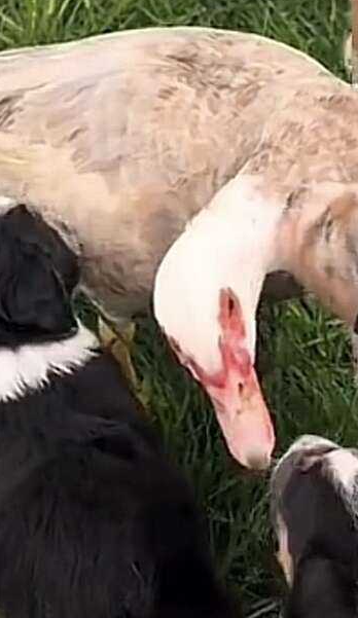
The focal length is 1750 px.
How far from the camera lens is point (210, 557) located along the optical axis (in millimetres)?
2352

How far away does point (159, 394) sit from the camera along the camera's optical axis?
2.83 meters

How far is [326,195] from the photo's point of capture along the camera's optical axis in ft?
7.88

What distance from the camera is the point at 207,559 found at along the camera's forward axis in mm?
2324

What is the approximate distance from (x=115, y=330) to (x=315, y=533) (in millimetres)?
788

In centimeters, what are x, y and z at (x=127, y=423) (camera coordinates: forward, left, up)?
(241, 7, -16)

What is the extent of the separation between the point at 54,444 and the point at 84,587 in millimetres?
208

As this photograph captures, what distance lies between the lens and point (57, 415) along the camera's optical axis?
2.36m

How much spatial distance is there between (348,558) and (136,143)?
0.77 m

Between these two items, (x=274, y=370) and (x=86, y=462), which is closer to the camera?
(x=86, y=462)

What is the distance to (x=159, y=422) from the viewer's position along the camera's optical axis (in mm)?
2783

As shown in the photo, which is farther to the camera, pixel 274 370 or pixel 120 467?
pixel 274 370

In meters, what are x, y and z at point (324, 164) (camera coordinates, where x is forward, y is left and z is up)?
(2.47, -0.21, 0.20)

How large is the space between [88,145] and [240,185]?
26cm

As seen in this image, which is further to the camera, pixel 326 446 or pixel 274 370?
pixel 274 370

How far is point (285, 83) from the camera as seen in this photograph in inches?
100

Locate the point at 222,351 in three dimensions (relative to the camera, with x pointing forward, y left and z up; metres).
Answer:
(2.26, -0.06, -0.05)

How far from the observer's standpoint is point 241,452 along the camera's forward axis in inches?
91.0

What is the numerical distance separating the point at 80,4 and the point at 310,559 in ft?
5.37

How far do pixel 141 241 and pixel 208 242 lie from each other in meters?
0.23

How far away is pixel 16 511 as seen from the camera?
2.30 meters
